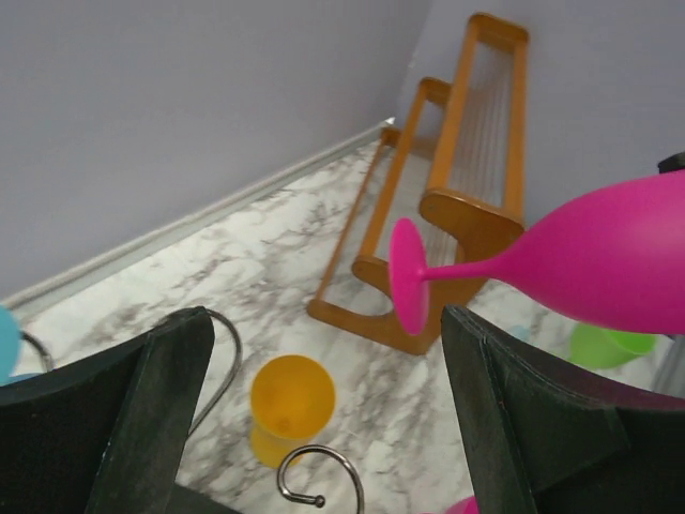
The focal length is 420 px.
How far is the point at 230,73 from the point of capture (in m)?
0.584

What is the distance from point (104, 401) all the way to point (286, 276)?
59.9cm

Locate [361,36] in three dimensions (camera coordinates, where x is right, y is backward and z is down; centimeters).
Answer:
(2.6, -73.3, -39.6)

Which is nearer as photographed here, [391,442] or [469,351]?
[469,351]

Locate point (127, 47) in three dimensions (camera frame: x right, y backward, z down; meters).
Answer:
(-0.243, -0.461, -0.239)

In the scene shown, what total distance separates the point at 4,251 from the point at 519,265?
597 millimetres

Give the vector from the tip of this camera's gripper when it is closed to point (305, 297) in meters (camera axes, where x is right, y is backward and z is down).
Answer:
(-0.057, -0.515, 0.036)

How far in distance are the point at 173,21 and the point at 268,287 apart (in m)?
0.373

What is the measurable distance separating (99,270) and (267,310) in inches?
10.04

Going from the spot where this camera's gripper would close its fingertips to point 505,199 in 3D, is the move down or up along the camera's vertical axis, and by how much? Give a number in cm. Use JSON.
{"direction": "up", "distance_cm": 8.5}

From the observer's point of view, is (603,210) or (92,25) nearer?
(603,210)

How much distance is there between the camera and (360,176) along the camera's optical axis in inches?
33.94

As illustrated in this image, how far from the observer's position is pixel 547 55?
71.9cm

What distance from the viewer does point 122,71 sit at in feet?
1.558

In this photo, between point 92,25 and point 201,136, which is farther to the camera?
point 201,136

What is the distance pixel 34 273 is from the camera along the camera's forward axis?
57.1 cm

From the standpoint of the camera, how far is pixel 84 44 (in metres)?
0.427

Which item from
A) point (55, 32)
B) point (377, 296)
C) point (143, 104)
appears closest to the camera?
point (55, 32)

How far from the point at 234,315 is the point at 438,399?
322 millimetres

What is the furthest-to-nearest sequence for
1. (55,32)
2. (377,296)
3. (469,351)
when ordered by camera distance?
1. (377,296)
2. (55,32)
3. (469,351)

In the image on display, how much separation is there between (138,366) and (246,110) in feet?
2.061

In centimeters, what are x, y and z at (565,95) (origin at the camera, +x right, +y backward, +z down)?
(38.5, -73.0, -29.3)

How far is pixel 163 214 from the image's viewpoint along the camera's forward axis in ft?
2.219

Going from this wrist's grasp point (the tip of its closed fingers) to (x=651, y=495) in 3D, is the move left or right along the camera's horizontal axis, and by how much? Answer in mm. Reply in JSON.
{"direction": "right", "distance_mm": 46}

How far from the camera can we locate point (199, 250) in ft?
2.215

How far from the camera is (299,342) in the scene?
0.616 meters

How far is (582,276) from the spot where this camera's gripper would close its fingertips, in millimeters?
129
